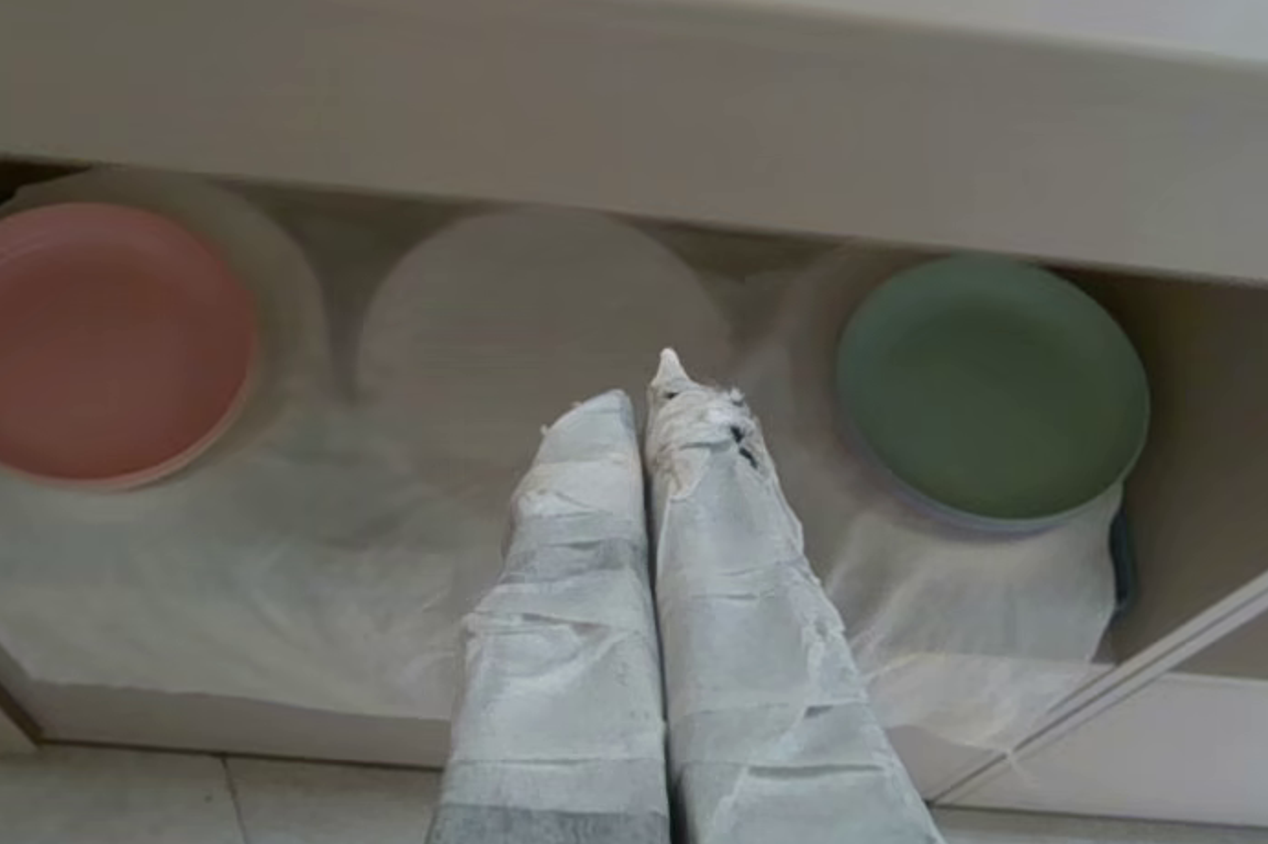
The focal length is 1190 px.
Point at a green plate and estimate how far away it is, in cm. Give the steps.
Position in the image: (991, 384)
Endpoints: (868, 294), (1118, 481)
Size in the image = √((1118 − 868)² + (481 − 294)²) = 312 px
Physical size ≈ 19.4 cm
Depth = focal length × physical size / size in the image = 1190 × 19.4 / 312 = 74.0 cm
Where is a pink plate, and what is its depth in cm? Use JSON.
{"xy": [87, 340], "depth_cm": 73.7}
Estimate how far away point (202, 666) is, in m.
0.837
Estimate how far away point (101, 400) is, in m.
0.722
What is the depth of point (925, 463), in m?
0.742
